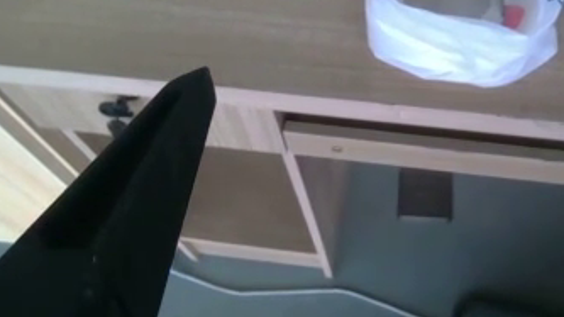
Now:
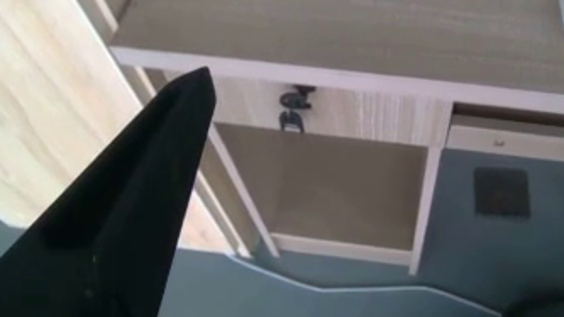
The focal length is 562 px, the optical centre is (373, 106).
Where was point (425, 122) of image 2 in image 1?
[257, 130]
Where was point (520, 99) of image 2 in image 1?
[321, 105]
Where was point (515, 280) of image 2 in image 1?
[433, 283]
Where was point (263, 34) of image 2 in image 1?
[74, 44]
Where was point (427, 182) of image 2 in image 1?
[297, 186]
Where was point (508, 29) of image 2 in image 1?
[320, 35]
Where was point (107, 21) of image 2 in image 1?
out of view
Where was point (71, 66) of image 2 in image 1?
out of view
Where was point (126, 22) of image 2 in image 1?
out of view
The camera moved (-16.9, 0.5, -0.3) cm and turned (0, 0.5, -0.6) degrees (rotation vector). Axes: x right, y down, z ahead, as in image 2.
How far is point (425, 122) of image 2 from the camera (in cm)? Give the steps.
In image 1: (257, 130)
Lens distortion: small
Corrected for the turn = (257, 130) rotated by (0, -0.5, 0.6) degrees = (252, 129)
Parallax in x = 252 - 425 = -173 px
Pixels from centre = 252 - 373 = -121 px
Depth = (focal length · move right - pixels from centre · move ahead) / parallax = (562 · (-16.9) - (-121) · (-0.3)) / (-173) = (-9497.8 - 36.3) / (-173) = -9534.1 / (-173) = 55.1 cm
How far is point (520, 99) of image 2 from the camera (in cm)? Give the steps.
In image 1: (321, 105)
Lens distortion: small
Corrected for the turn = (321, 105) rotated by (0, -0.5, 0.6) degrees = (316, 104)
Parallax in x = 316 - 520 = -204 px
Pixels from centre = 316 - 373 = -57 px
Depth = (focal length · move right - pixels from centre · move ahead) / parallax = (562 · (-16.9) - (-57) · (-0.3)) / (-204) = (-9497.8 - 17.1) / (-204) = -9514.9 / (-204) = 46.6 cm
